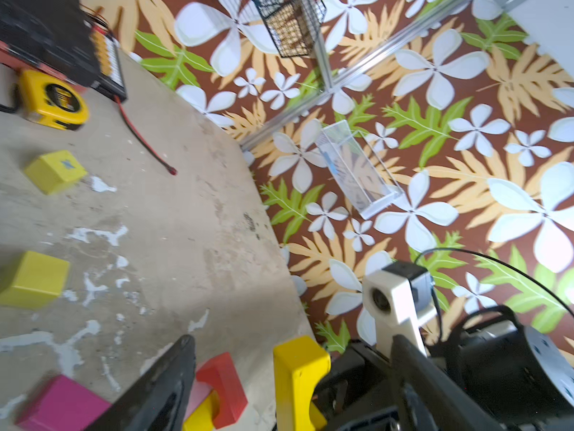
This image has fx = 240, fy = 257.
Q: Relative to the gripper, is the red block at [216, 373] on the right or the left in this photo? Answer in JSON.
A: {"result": "left"}
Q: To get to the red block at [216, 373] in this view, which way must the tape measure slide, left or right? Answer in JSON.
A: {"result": "right"}
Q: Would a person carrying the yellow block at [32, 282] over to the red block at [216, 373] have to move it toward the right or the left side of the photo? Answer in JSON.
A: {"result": "right"}
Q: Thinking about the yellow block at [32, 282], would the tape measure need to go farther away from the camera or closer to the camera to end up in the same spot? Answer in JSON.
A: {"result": "closer"}
